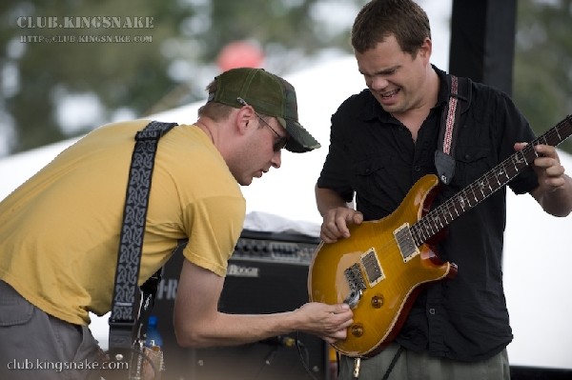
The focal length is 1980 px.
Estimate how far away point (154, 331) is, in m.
9.672
